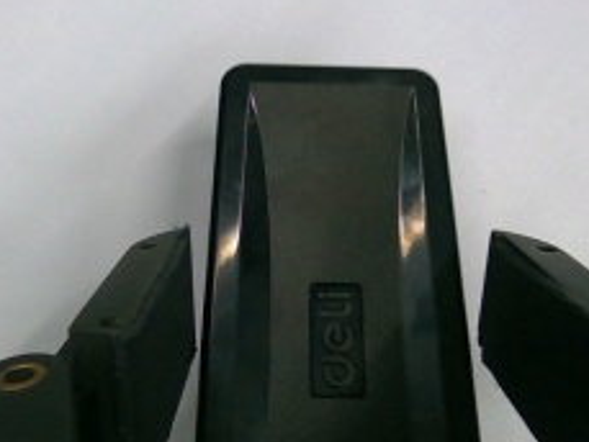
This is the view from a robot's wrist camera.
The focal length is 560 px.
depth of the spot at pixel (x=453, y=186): 15.0 centimeters
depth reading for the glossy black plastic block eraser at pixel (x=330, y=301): 8.4 centimeters
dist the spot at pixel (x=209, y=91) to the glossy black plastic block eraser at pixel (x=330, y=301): 9.5 centimeters
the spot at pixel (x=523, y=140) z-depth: 15.7 centimeters
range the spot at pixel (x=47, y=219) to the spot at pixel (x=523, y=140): 13.0 centimeters
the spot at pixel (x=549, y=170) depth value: 15.3 centimeters
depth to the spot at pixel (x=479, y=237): 14.4 centimeters
